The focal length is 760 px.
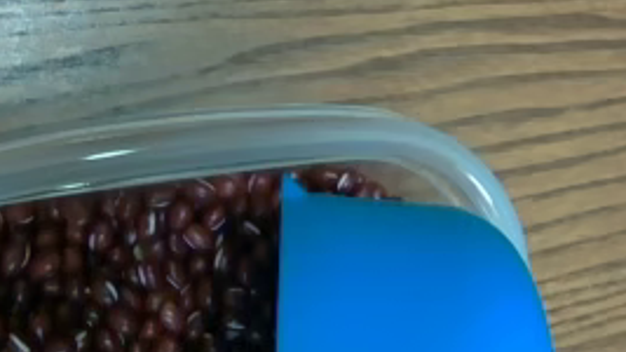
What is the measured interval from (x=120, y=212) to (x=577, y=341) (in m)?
0.182

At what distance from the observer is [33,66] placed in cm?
20.4

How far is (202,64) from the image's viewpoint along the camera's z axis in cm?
22.1

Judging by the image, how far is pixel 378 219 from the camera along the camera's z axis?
132 mm

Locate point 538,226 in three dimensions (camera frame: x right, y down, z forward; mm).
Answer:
(79, 18, 267)

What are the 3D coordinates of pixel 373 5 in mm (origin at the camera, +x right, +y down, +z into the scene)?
(19, -53, 239)

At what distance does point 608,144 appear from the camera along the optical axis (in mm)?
276

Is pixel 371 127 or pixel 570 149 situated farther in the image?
pixel 570 149

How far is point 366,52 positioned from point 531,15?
2.49 inches

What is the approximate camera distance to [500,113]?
25.9cm

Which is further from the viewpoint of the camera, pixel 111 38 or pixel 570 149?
pixel 570 149

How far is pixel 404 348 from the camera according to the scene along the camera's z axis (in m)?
0.112

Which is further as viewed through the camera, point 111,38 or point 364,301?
point 111,38

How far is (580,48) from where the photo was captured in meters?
0.270

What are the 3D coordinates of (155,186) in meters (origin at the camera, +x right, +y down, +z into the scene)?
(-0.036, 0.003, 0.175)

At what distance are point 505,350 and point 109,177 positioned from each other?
0.079 m

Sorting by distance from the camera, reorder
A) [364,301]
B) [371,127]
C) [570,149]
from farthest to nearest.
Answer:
[570,149] > [371,127] > [364,301]

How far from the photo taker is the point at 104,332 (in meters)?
0.170

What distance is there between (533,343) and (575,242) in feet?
0.554

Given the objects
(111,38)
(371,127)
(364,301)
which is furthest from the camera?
(111,38)

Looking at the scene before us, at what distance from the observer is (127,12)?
0.696 ft

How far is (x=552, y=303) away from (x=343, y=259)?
17.2 cm
